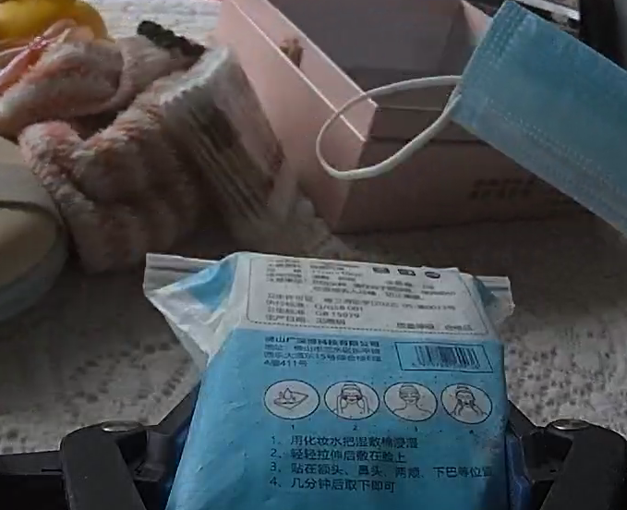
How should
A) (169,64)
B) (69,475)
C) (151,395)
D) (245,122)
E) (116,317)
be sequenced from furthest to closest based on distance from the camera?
(169,64) → (245,122) → (116,317) → (151,395) → (69,475)

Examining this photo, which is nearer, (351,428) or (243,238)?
(351,428)

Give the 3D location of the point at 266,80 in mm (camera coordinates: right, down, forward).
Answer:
(-27, -99, 388)

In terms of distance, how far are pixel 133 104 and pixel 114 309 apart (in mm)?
86

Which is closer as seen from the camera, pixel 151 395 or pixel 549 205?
pixel 151 395

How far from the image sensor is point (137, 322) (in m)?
0.256

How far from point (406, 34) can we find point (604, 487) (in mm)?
471

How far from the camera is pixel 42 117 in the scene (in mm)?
275

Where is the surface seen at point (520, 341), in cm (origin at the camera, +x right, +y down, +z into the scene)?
(9.3, 4.0, 30.3)

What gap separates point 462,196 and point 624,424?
0.141 metres

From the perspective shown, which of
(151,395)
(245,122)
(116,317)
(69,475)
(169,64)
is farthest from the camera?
(169,64)

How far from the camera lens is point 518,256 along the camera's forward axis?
35.9 centimetres

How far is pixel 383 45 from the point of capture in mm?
504

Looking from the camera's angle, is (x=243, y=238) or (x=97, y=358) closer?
(x=97, y=358)

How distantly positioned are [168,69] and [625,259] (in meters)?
0.279

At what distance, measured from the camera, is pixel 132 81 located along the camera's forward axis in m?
0.299

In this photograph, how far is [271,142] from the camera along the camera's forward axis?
1.003 feet

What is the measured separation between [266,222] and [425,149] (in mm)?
81

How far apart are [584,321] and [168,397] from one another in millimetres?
208

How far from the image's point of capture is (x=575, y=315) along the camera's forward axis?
0.330 metres

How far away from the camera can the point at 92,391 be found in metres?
0.226

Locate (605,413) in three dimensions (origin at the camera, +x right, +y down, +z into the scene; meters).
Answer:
(0.126, 0.070, 0.276)

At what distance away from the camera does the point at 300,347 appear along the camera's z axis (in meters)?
0.110
